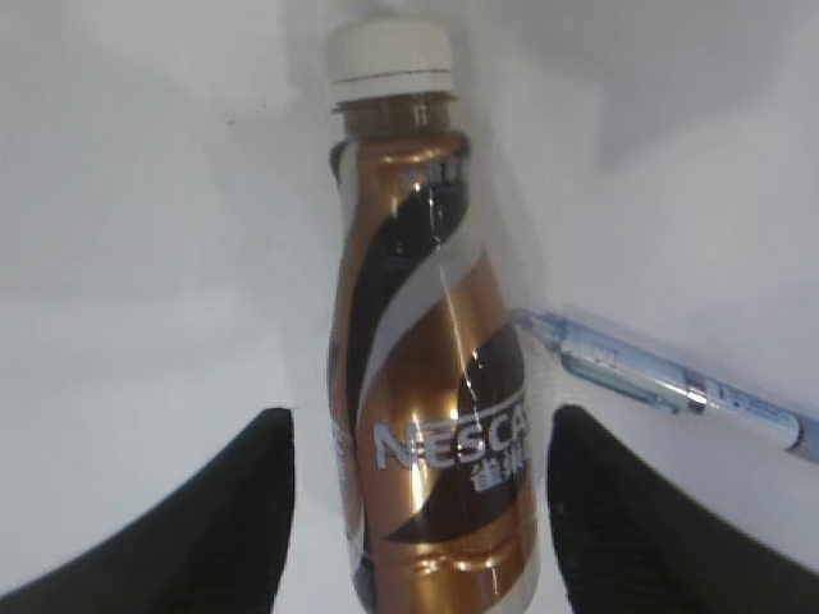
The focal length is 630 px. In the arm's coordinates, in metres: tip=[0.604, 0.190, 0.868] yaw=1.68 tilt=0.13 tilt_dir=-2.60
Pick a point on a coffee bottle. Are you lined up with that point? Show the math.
Coffee bottle: pixel (429, 385)
Going straight down, the gripper lands at: (428, 381)
Gap right in the image ≈ 0.001 m
Gap up in the image ≈ -0.002 m
Image right, in the arm's axes = (cos(yaw), sin(yaw)) = (cos(1.68), sin(1.68)) = (-0.109, 0.994)
Image up, in the arm's axes = (-sin(yaw), cos(yaw)) = (-0.994, -0.109)
Move = gap right × image right + gap up × image up = 0.001 × (-0.109, 0.994) + (-0.002) × (-0.994, -0.109) = (0.002, 0.001) m
Goal = tip + move = (0.604, 0.190) + (0.002, 0.001) = (0.606, 0.191) m
Length of the move = √(0.002² + 0.001²) = 0.002 m
Lined up (within 0.02 m)? 0.002 < 0.02, so yes
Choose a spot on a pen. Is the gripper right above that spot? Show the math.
Pen: pixel (678, 385)
Going straight down, the gripper lands at: (428, 381)
Gap right in the image ≈ 0.078 m
Gap up in the image ≈ -0.020 m
Image right, in the arm's axes = (cos(yaw), sin(yaw)) = (cos(1.68), sin(1.68)) = (-0.109, 0.994)
Image up, in the arm's axes = (-sin(yaw), cos(yaw)) = (-0.994, -0.109)
Move = gap right × image right + gap up × image up = 0.078 × (-0.109, 0.994) + (-0.020) × (-0.994, -0.109) = (0.011, 0.080) m
Goal = tip + move = (0.604, 0.190) + (0.011, 0.080) = (0.615, 0.270) m
Length of the move = √(0.011² + 0.080²) = 0.081 m
Lined up (within 0.02 m)? 0.081 ≥ 0.02, so no
